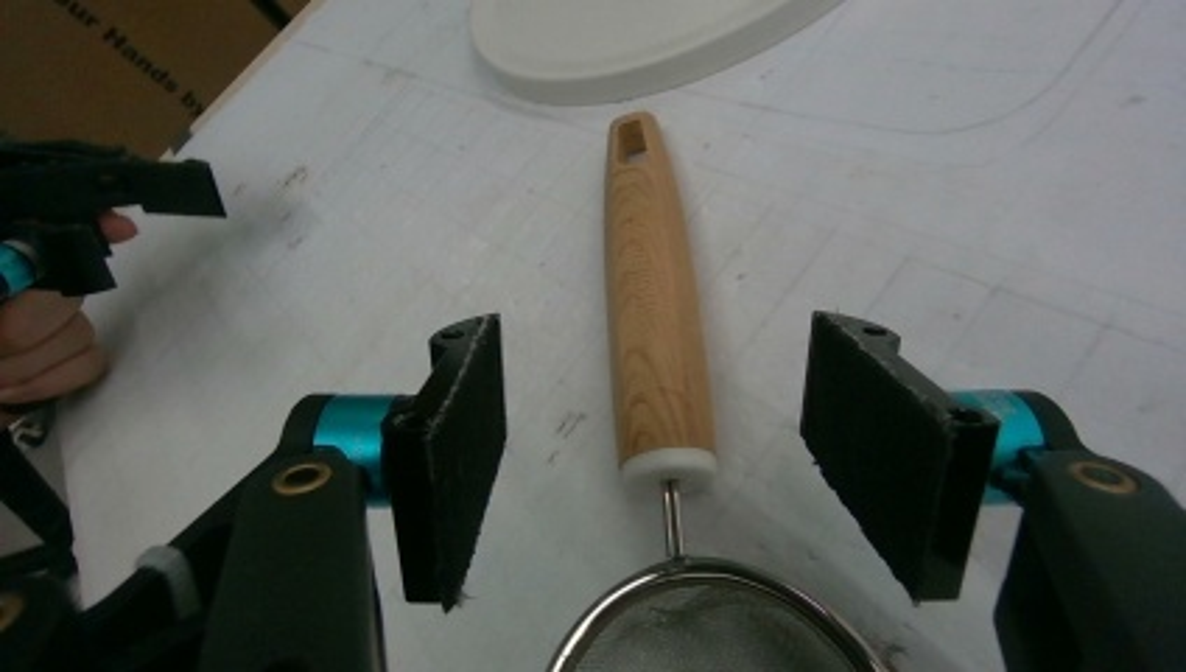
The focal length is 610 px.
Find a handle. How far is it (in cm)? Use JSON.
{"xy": [655, 337], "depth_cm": 13.9}
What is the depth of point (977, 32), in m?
0.163
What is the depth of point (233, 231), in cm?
31.8
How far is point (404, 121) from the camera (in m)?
0.290
